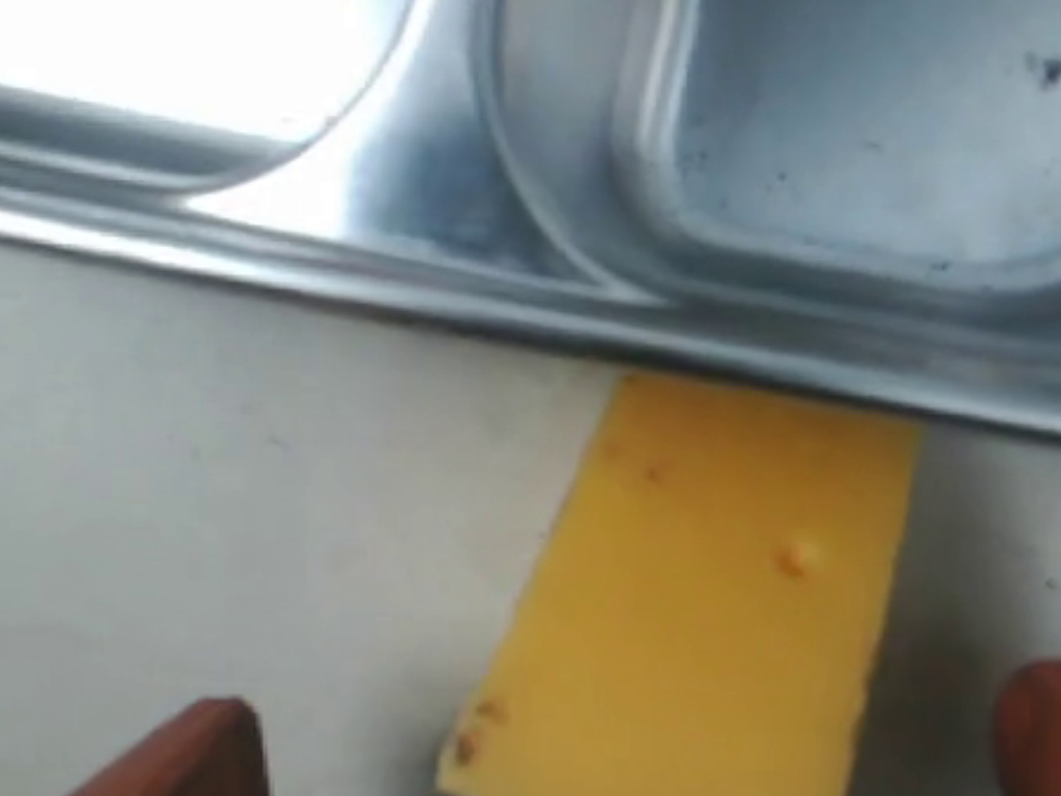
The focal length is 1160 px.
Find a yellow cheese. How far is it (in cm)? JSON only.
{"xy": [666, 711], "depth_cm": 10.5}
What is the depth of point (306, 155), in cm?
9.2
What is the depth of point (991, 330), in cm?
13.1
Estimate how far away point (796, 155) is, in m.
0.14
